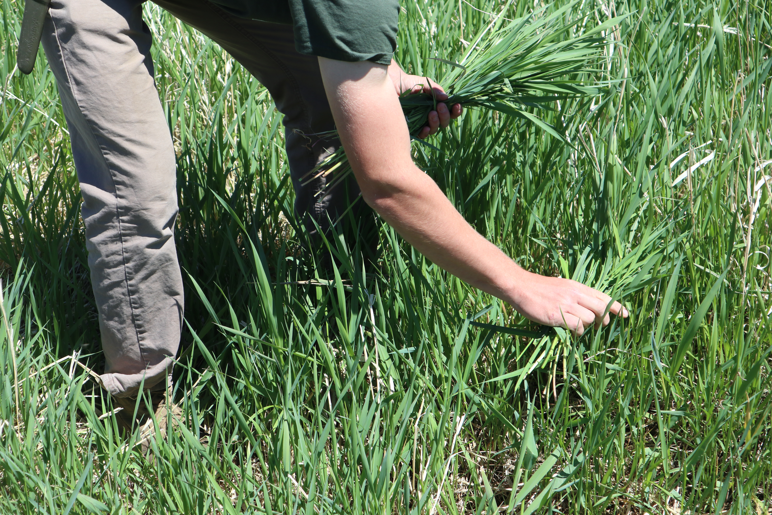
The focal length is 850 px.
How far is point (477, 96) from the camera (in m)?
1.489
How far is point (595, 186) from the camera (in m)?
1.503
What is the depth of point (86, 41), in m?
1.253
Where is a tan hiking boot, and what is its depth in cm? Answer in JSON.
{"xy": [144, 416], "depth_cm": 155.9}
